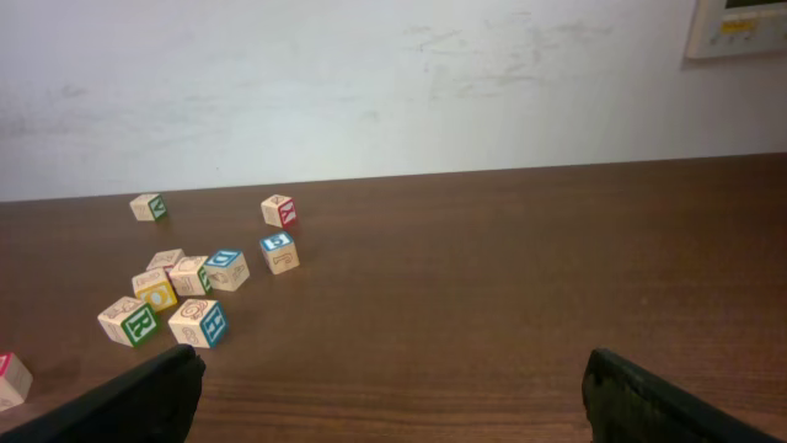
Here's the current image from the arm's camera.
How far is the pale block at x=279, y=252 beyond where the jaws currently end, along the gripper axis?
(a) 29.9 centimeters
(b) 55.3 centimeters
=> a
What lateral offset separates the pale block at x=279, y=252 from the gripper's fingertips?
(a) right: 11.9 centimeters
(b) left: 11.9 centimeters
=> b
